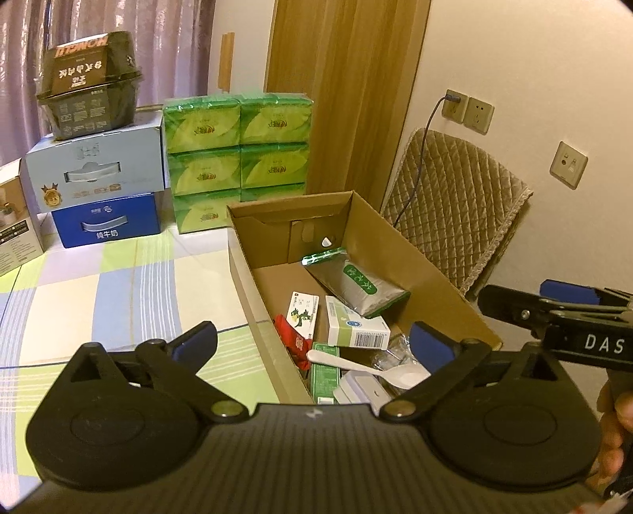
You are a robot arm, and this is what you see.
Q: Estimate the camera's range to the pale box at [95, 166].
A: 0.395 m.
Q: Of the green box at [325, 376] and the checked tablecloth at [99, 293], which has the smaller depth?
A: The green box.
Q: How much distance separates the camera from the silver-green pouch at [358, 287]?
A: 0.404 m.
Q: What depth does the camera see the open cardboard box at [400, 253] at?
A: 0.408 m.
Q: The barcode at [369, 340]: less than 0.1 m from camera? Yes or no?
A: No.
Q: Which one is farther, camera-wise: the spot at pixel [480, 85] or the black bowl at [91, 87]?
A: The spot at pixel [480, 85].
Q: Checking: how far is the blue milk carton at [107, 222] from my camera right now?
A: 0.461 m.
